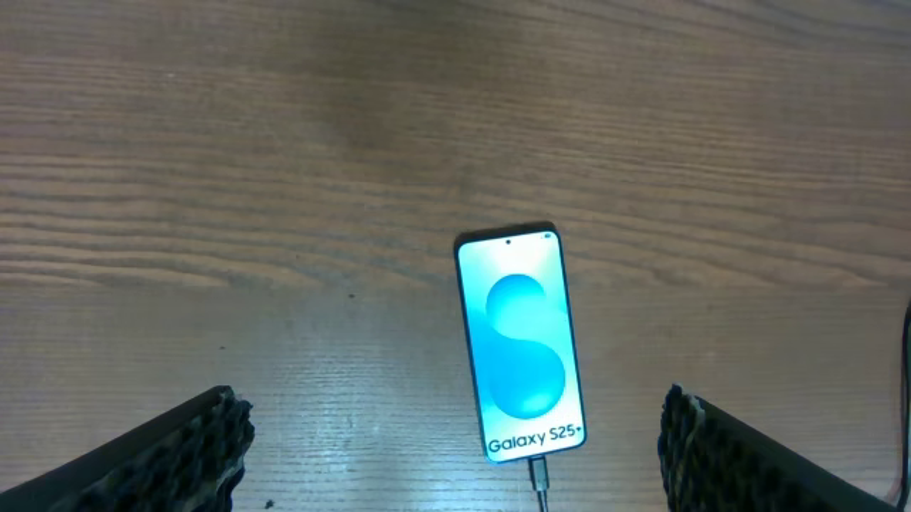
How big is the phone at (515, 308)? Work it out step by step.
Actual span ≈ 15.9 cm
Edges: (504, 228), (537, 453)
Apparent span = √((537 − 504)² + (453 − 228)²) = 227 px
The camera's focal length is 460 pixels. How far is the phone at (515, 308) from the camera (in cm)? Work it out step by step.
Depth = focal length × actual span ÷ apparent span = 460 × 15.9 ÷ 227 = 32.2 cm
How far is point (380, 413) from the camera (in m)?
0.32
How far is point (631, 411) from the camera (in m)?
0.34
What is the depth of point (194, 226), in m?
0.30
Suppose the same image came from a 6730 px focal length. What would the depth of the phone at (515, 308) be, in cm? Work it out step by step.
Depth = focal length × actual span ÷ apparent span = 6730 × 15.9 ÷ 227 = 471.4 cm
